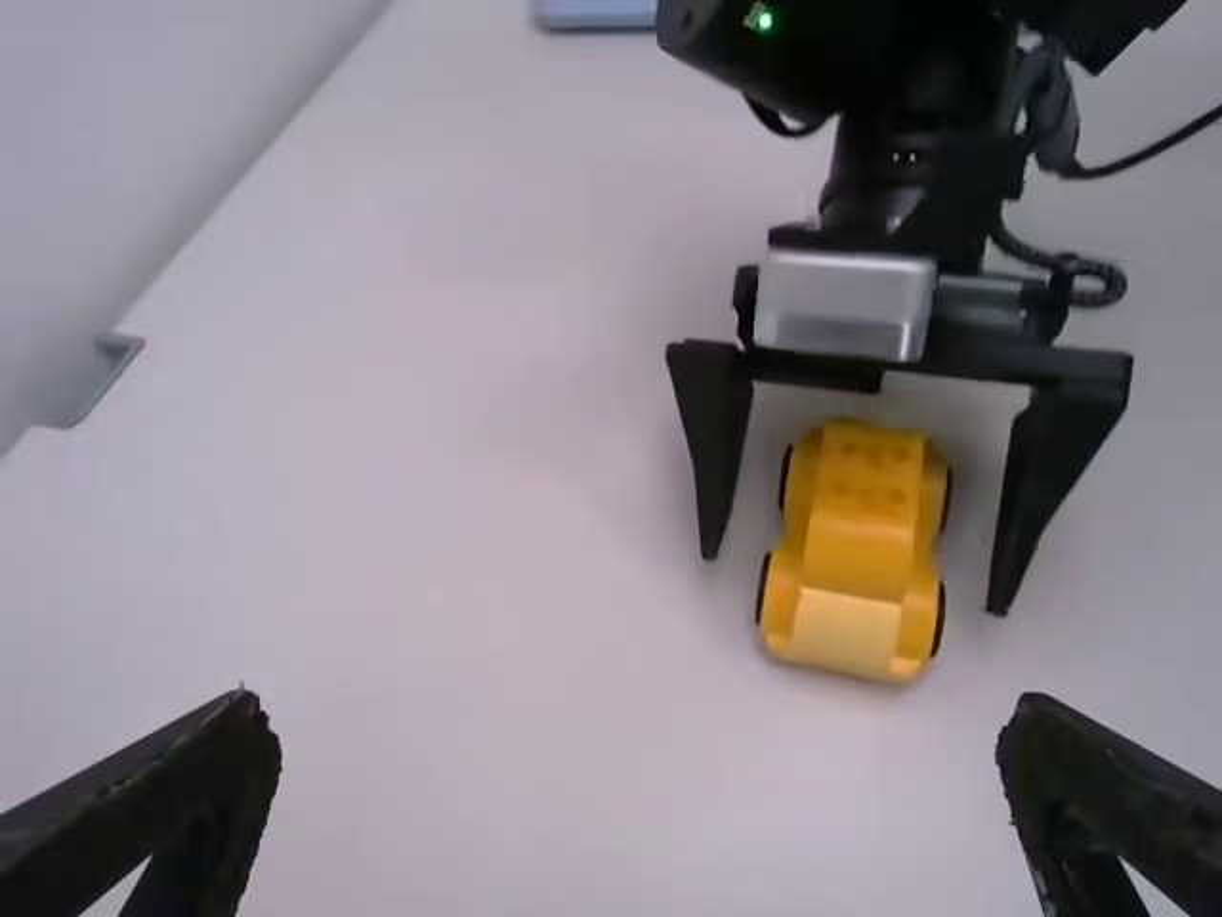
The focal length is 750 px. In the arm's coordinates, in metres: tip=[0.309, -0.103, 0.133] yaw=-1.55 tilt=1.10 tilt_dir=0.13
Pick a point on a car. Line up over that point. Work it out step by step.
Car: pixel (854, 554)
Where the gripper would land: (753, 890)
Gap right in the picture: about 0.045 m
Gap up in the picture: about 0.089 m
Picture right, in the arm's axes = (cos(yaw), sin(yaw)) = (cos(-1.55), sin(-1.55)) = (0.021, -1.000)
Picture up, in the arm's axes = (-sin(yaw), cos(yaw)) = (1.000, 0.021)
Move = gap right * picture right + gap up * picture up = 0.045 * (0.021, -1.000) + 0.089 * (1.000, 0.021) = (0.090, -0.043) m
New position = tip + move = (0.309, -0.103) + (0.090, -0.043) = (0.399, -0.146) m
Length of the move = sqrt(0.090^2 + (-0.043)^2) = 0.100 m
Already lined up (within 0.02 m)? 0.100 >= 0.02, so no
